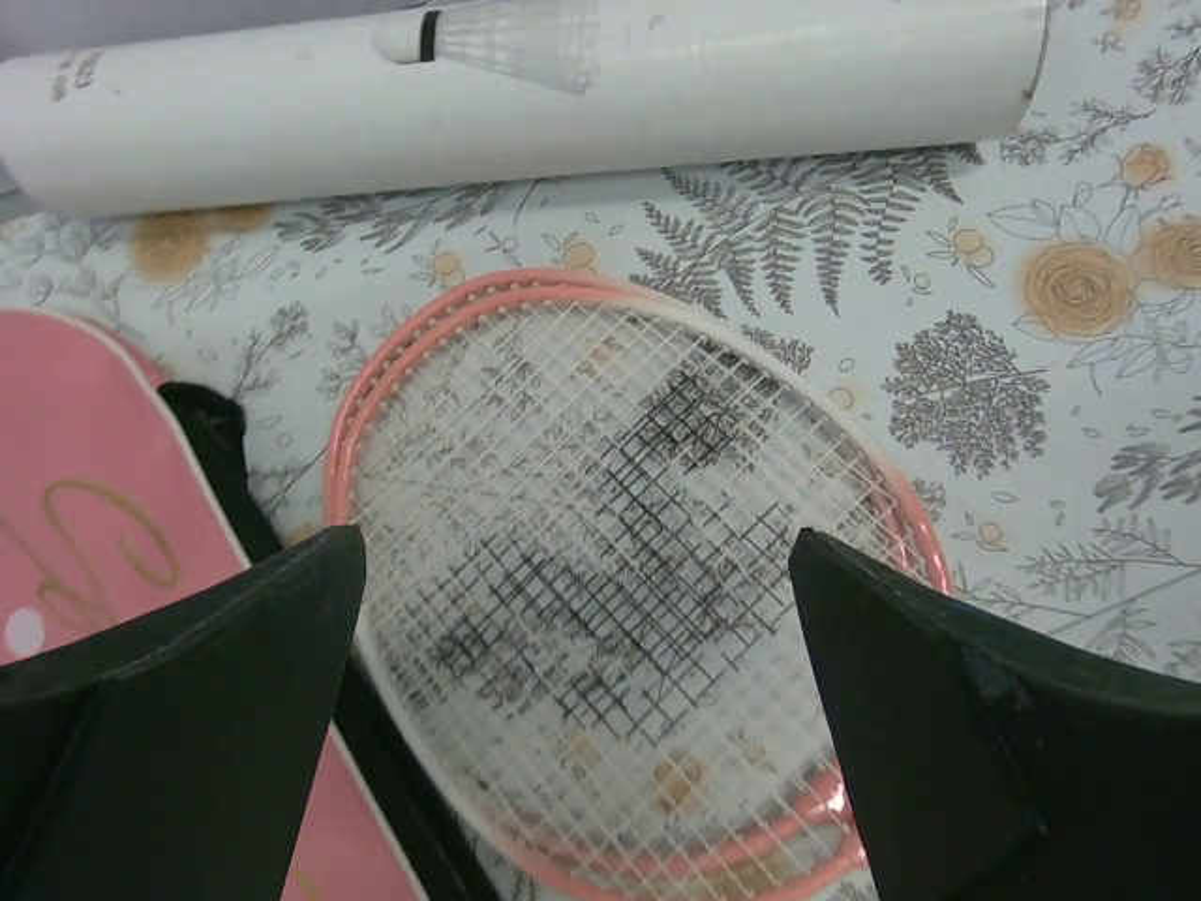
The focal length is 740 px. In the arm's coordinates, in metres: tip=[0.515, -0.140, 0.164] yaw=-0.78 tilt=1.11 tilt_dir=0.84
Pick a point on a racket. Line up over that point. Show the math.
Racket: pixel (577, 470)
Spot straight below the gripper: (624, 586)
Gap right in the picture: about -0.018 m
Gap up in the picture: about 0.045 m
Picture right, in the arm's axes = (cos(yaw), sin(yaw)) = (cos(-0.78), sin(-0.78)) = (0.711, -0.703)
Picture up, in the arm's axes = (-sin(yaw), cos(yaw)) = (0.703, 0.711)
Move = gap right * picture right + gap up * picture up = -0.018 * (0.711, -0.703) + 0.045 * (0.703, 0.711) = (0.019, 0.045) m
Goal = tip + move = (0.515, -0.140) + (0.019, 0.045) = (0.534, -0.095) m
Length of the move = sqrt(0.019^2 + 0.045^2) = 0.049 m
Lined up before moving (within 0.02 m)? 0.049 >= 0.02, so no
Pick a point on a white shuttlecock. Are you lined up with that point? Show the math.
White shuttlecock: pixel (539, 42)
Spot straight below the gripper: (624, 586)
Gap right in the picture: about -0.023 m
Gap up in the picture: about 0.184 m
Picture right, in the arm's axes = (cos(yaw), sin(yaw)) = (cos(-0.78), sin(-0.78)) = (0.711, -0.703)
Picture up, in the arm's axes = (-sin(yaw), cos(yaw)) = (0.703, 0.711)
Move = gap right * picture right + gap up * picture up = -0.023 * (0.711, -0.703) + 0.184 * (0.703, 0.711) = (0.113, 0.147) m
Goal = tip + move = (0.515, -0.140) + (0.113, 0.147) = (0.628, 0.007) m
Length of the move = sqrt(0.113^2 + 0.147^2) = 0.185 m
Lined up (within 0.02 m)? 0.185 >= 0.02, so no
